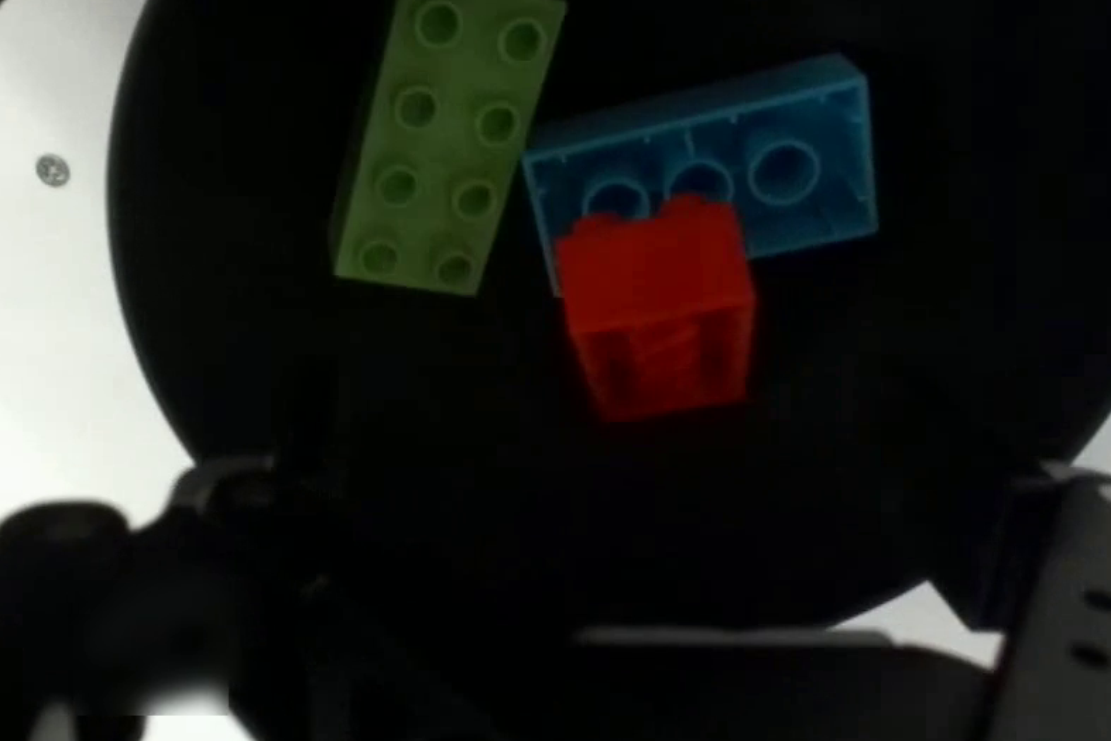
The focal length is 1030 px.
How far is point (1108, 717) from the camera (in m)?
0.075
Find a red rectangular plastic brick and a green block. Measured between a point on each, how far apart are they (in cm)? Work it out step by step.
Red rectangular plastic brick: pixel (654, 274), depth: about 18.4 cm
Green block: pixel (472, 30), depth: about 18.1 cm
Difference across the image: about 5.4 cm
Depth difference = 18.4 - 18.1 = 0.3 cm
Straight-line distance = sqrt(difference across the image^2 + depth difference^2) = sqrt(5.4^2 + 0.3^2) = 5.4 cm
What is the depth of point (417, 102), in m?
0.189
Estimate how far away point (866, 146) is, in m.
0.183
